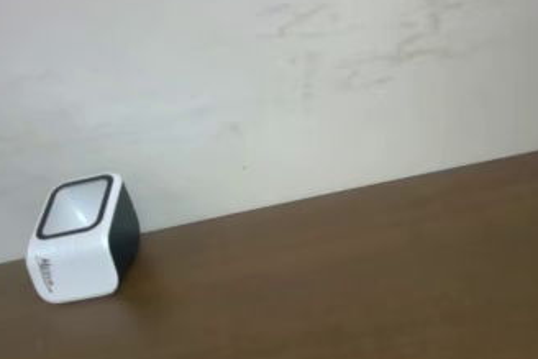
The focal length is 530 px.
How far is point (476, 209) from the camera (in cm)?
51.1
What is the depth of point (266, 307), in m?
0.448
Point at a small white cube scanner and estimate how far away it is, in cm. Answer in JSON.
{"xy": [82, 249], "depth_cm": 51.1}
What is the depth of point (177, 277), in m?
0.532
